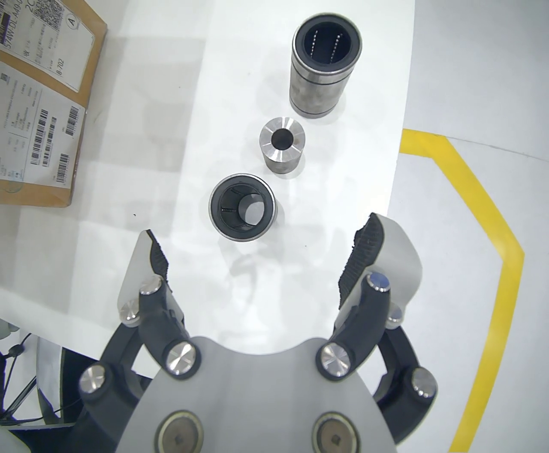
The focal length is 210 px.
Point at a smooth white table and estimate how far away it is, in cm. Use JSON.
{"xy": [141, 179], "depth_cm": 23.4}
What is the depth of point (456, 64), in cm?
74.6
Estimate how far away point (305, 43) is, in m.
0.154
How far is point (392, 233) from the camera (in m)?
0.090
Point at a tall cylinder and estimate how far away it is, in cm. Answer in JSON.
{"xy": [323, 73], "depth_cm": 14.4}
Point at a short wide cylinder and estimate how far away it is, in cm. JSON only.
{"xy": [243, 207], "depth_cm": 21.8}
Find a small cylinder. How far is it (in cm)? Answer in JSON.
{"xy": [282, 146], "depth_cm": 17.3}
